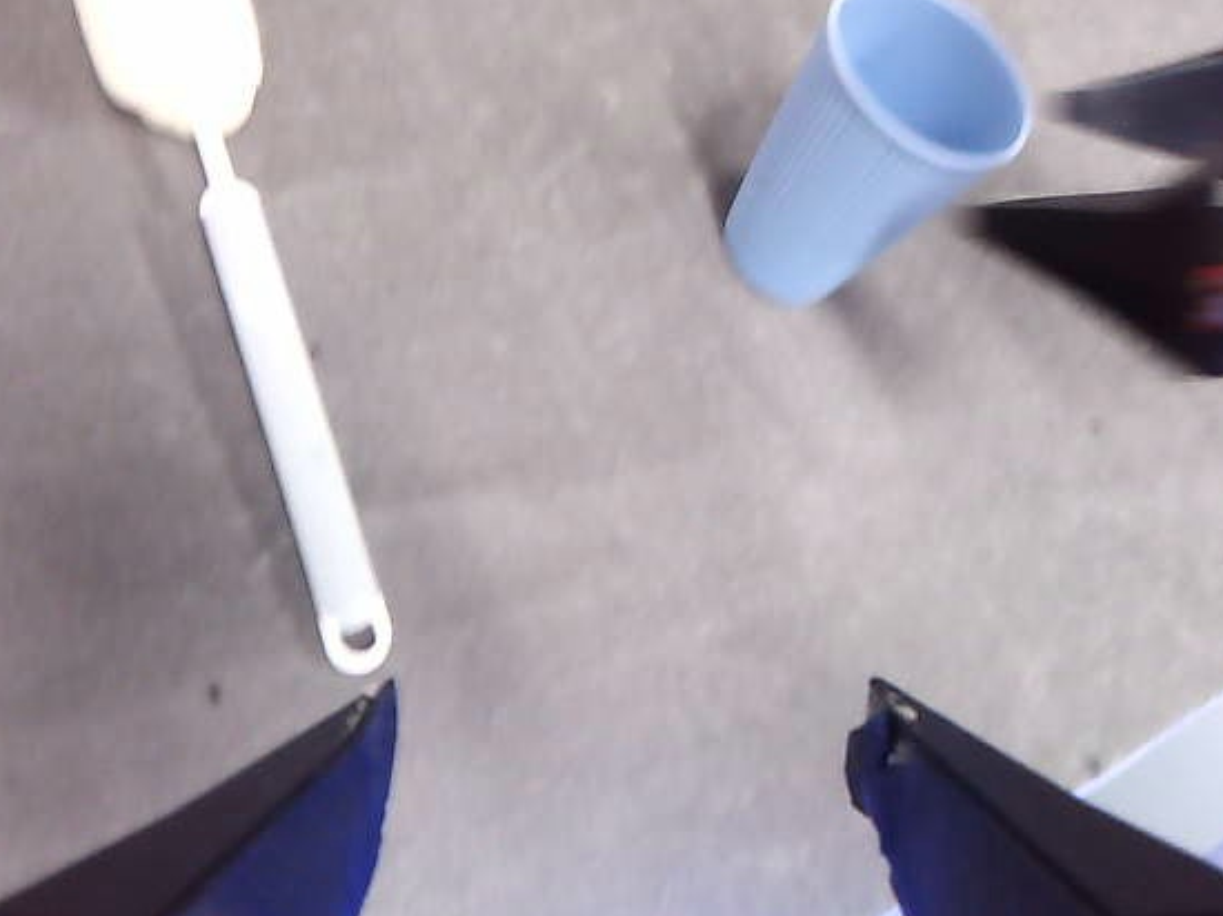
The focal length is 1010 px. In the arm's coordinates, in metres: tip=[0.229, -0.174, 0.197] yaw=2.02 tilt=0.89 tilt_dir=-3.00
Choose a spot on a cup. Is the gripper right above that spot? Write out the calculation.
Cup: pixel (859, 145)
Where the gripper would land: (409, 889)
Offset right in the picture ≈ 0.108 m
Offset up in the picture ≈ 0.219 m
Picture right, in the arm's axes = (cos(yaw), sin(yaw)) = (cos(2.02), sin(2.02)) = (-0.434, 0.901)
Picture up, in the arm's axes = (-sin(yaw), cos(yaw)) = (-0.901, -0.434)
Move = offset right · picture right + offset up · picture up = 0.108 · (-0.434, 0.901) + 0.219 · (-0.901, -0.434) = (-0.244, 0.002) m
Target = tip + move = (0.229, -0.174) + (-0.244, 0.002) = (-0.015, -0.172) m
Length of the move = √((-0.244)² + 0.002²) = 0.244 m
Lined up (within 0.02 m)? 0.244 ≥ 0.02, so no
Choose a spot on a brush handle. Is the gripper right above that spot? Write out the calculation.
Brush handle: pixel (354, 623)
Where the gripper would land: (409, 889)
Offset right in the picture ≈ -0.025 m
Offset up in the picture ≈ 0.073 m
Picture right, in the arm's axes = (cos(yaw), sin(yaw)) = (cos(2.02), sin(2.02)) = (-0.434, 0.901)
Picture up, in the arm's axes = (-sin(yaw), cos(yaw)) = (-0.901, -0.434)
Move = offset right · picture right + offset up · picture up = -0.025 · (-0.434, 0.901) + 0.073 · (-0.901, -0.434) = (-0.055, -0.054) m
Target = tip + move = (0.229, -0.174) + (-0.055, -0.054) = (0.174, -0.228) m
Length of the move = √((-0.055)² + (-0.054)²) = 0.077 m
Lined up (within 0.02 m)? 0.077 ≥ 0.02, so no
